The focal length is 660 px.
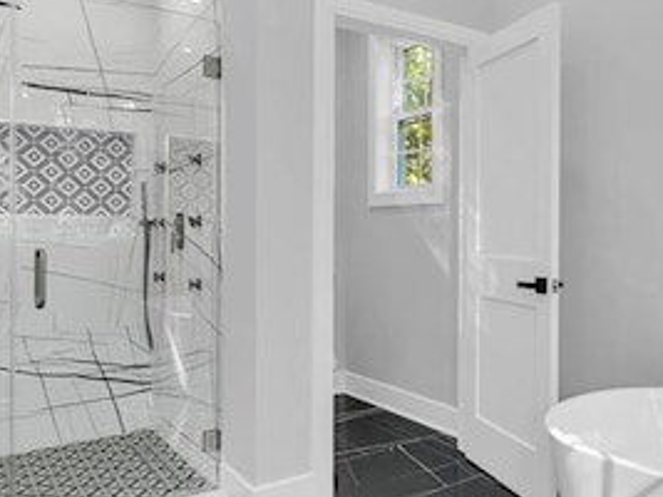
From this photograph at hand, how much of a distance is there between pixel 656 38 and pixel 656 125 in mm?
367

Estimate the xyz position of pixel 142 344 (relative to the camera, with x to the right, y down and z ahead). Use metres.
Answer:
(-0.95, 0.51, 3.94)

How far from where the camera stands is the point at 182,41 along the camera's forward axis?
3.52 metres

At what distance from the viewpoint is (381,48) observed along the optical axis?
4317 millimetres

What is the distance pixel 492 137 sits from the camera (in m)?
2.96

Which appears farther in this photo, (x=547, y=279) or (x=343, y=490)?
(x=343, y=490)

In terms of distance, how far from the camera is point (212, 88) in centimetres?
326

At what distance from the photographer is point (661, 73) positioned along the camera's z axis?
2.50 metres

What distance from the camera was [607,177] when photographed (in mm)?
2780

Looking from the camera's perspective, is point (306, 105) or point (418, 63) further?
point (418, 63)

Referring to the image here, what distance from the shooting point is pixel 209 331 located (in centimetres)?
331

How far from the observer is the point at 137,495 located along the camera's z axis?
314 centimetres

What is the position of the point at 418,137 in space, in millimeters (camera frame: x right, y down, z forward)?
(566, -691, 4098)

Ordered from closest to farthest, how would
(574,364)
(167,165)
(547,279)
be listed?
(547,279) → (574,364) → (167,165)

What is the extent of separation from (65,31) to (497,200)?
7.67ft

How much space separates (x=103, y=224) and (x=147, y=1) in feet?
4.15

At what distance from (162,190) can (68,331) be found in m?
0.86

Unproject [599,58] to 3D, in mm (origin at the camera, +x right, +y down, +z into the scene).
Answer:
(1222, -870, 2801)

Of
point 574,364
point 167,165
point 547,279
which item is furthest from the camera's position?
point 167,165

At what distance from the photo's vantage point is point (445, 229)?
12.4ft

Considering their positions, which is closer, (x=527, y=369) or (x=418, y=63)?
(x=527, y=369)

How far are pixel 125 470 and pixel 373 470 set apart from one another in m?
1.15

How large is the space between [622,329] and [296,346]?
4.60 feet
